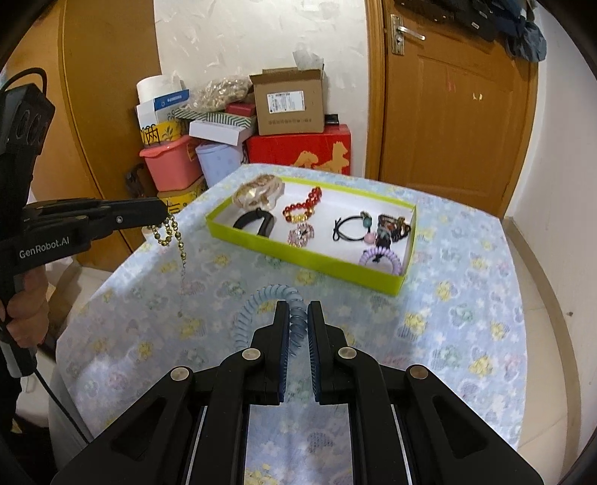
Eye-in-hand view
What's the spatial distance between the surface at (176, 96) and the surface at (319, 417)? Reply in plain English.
Straight line: 109.0 centimeters.

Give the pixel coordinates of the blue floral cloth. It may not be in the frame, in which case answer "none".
(448, 318)

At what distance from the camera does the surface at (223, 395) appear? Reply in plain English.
Somewhere near 5.2 centimeters.

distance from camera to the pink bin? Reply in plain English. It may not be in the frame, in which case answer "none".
Its depth is about 77.4 centimeters.

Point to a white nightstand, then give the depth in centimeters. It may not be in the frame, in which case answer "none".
none

